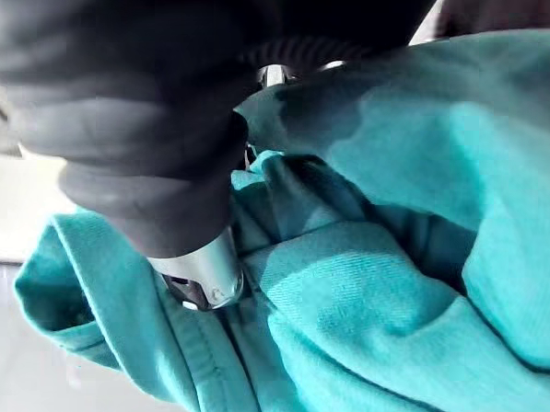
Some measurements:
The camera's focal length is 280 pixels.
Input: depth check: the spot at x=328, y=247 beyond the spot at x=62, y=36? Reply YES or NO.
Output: YES
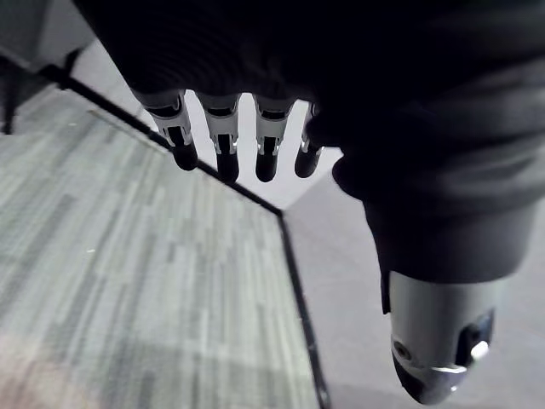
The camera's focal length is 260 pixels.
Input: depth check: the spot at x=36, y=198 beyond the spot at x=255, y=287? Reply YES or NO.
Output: NO
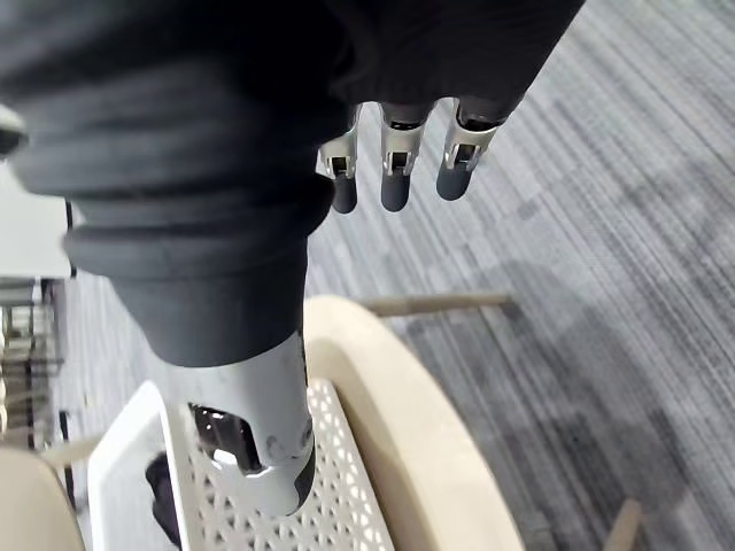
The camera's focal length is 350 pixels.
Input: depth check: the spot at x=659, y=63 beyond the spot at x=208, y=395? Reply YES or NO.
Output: YES
